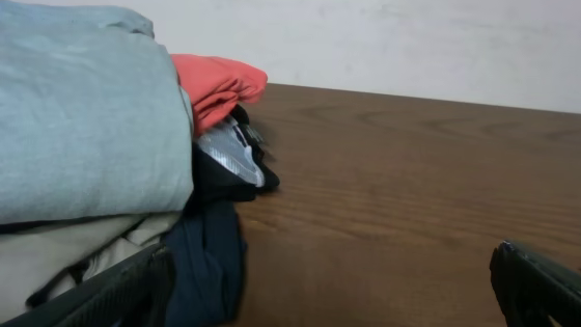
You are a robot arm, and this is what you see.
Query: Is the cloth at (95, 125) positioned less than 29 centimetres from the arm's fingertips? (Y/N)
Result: Y
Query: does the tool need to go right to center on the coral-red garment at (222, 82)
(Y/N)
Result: N
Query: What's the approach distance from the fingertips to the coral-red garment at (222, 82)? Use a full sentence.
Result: For the fingertips to be even with the coral-red garment at (222, 82), the arm must advance 0.241 metres.
